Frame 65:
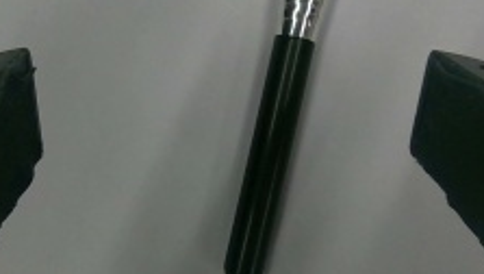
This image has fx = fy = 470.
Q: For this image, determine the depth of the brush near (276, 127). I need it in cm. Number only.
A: 14.2
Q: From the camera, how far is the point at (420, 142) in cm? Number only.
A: 10.4
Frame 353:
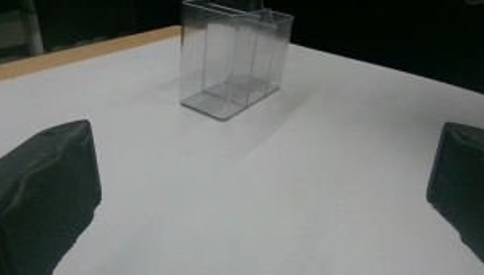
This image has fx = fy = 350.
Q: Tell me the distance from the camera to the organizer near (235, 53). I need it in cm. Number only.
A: 31.3
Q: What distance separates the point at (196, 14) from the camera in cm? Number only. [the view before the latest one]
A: 14.7
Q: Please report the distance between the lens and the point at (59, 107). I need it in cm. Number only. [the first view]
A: 15.1
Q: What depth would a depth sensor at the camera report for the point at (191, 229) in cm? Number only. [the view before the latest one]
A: 15.5
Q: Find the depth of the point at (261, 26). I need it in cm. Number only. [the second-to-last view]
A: 14.8
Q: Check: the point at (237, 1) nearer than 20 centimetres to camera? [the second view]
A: no
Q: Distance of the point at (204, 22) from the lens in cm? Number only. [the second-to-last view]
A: 14.8
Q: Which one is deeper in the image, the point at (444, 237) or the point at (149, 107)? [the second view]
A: point at (149, 107)
